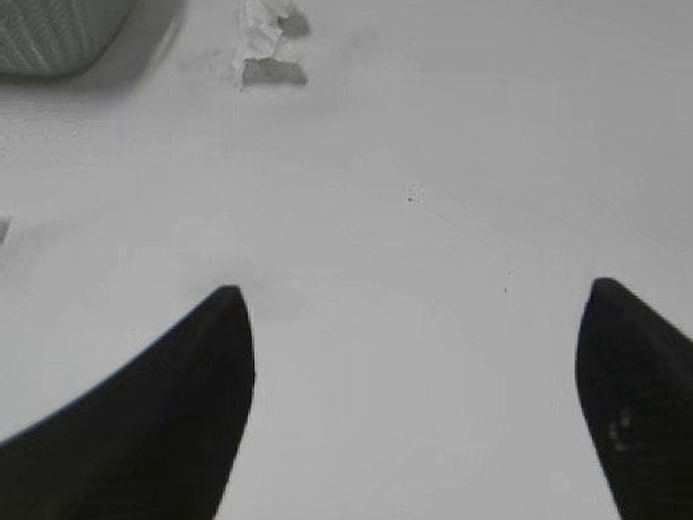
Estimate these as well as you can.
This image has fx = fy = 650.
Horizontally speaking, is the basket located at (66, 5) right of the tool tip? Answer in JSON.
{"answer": false}

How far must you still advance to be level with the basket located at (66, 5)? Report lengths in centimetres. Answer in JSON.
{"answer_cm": 30.9}

